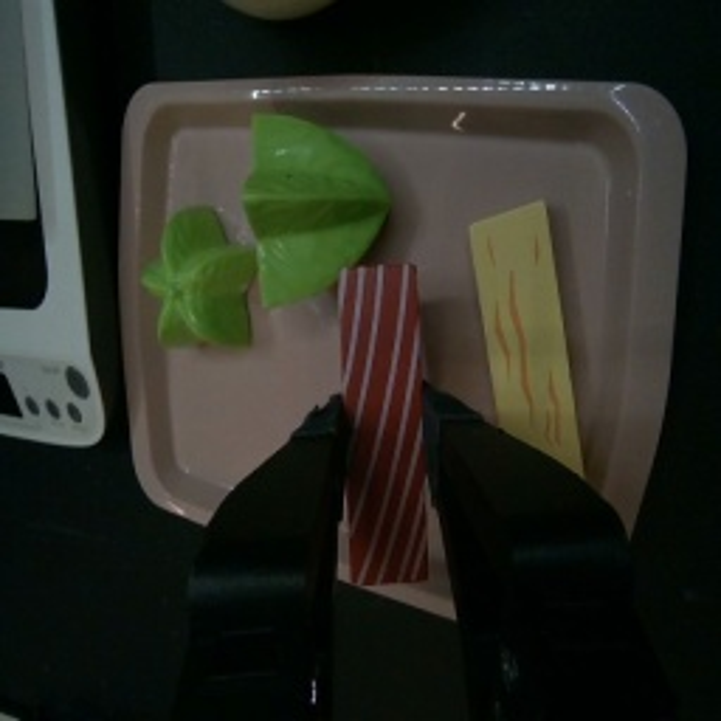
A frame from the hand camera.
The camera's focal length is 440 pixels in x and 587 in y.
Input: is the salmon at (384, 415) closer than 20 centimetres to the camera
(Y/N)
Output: Y.
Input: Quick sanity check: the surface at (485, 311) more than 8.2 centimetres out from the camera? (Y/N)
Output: Y.
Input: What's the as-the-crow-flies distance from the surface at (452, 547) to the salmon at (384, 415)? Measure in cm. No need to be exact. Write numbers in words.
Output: Three centimetres.
